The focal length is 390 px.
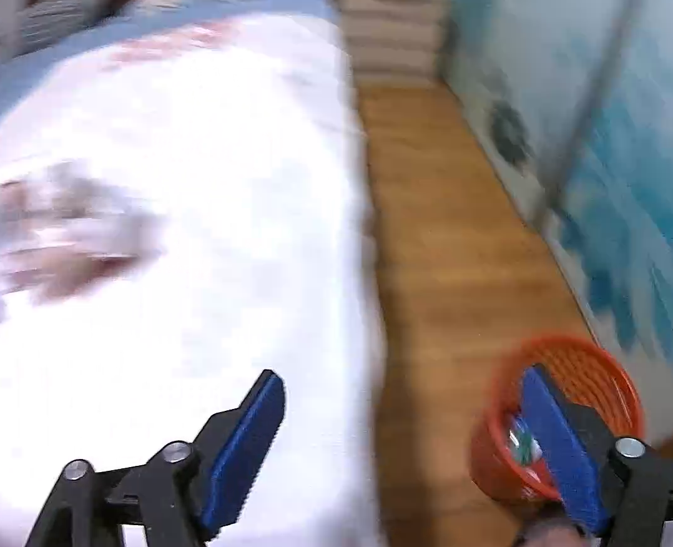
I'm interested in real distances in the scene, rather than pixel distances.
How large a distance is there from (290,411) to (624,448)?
18.8 centimetres

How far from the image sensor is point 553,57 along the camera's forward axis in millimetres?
866

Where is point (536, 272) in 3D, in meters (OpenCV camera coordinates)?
(0.556, -0.005, 0.977)

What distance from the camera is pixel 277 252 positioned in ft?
1.001

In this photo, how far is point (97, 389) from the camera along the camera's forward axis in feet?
0.650

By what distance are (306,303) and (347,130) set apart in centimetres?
30.9

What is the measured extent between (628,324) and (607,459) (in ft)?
2.814

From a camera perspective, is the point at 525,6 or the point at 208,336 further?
the point at 525,6

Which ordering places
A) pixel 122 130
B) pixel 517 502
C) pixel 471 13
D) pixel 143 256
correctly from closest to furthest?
pixel 143 256 → pixel 122 130 → pixel 517 502 → pixel 471 13

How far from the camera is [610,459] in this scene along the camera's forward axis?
0.060 m

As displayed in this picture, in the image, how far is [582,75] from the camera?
74.7cm

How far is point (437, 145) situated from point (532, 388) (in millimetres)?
1441

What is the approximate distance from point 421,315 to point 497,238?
38.3 cm

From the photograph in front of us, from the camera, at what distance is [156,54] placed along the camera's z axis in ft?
2.505

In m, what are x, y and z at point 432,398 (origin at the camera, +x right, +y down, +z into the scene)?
(0.192, 0.257, 0.748)

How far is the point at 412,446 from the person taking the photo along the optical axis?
0.679m

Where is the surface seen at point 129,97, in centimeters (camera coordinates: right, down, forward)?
(-38.6, -31.2, 57.3)

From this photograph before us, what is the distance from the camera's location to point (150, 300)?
25.5 centimetres

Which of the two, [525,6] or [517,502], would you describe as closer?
[517,502]

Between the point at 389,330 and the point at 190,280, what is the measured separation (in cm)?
64.0

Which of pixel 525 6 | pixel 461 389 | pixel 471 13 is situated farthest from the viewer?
pixel 471 13

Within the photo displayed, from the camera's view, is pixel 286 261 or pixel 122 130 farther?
pixel 122 130

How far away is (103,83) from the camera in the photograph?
2.185 ft
